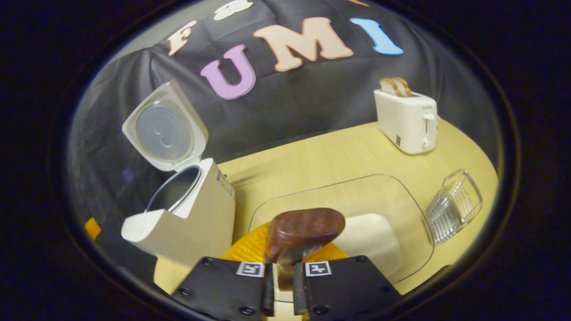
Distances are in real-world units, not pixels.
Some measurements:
Estimate the distance that separates the spot at pixel (346, 87) and the spot at pixel (269, 202). Answer in a sentence. The distance of the spot at pixel (346, 87) from the spot at pixel (269, 202) is about 575 mm.
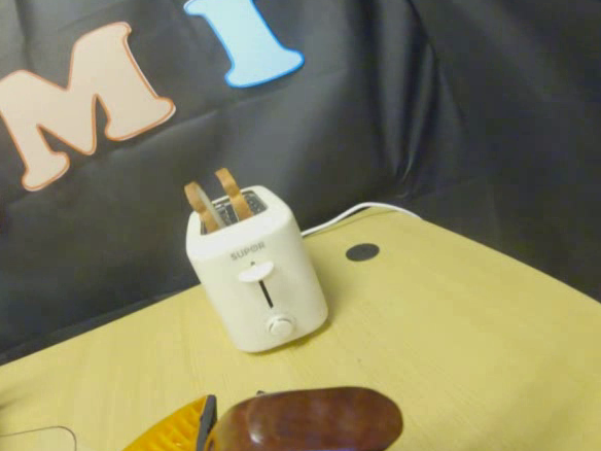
Estimate the distance that separates the spot at pixel (163, 397) and the spot at pixel (98, 361). Answer in a sentence. The distance of the spot at pixel (163, 397) from the spot at pixel (98, 361) is about 186 mm.
